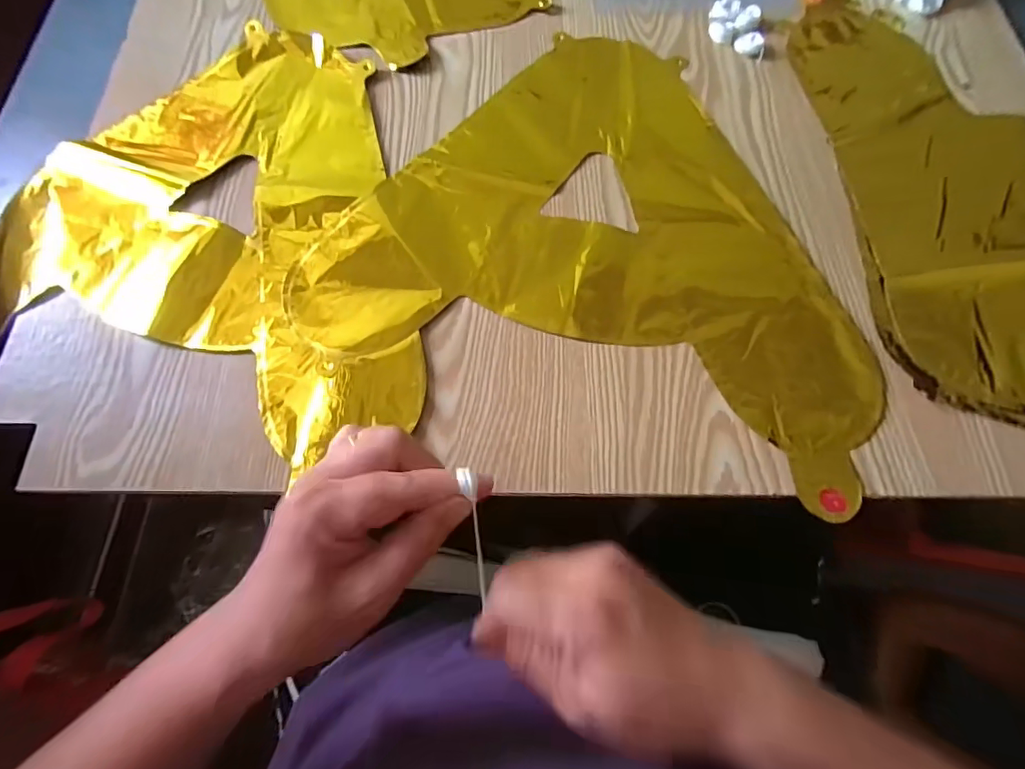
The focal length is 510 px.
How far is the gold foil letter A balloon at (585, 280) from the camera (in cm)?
38.7
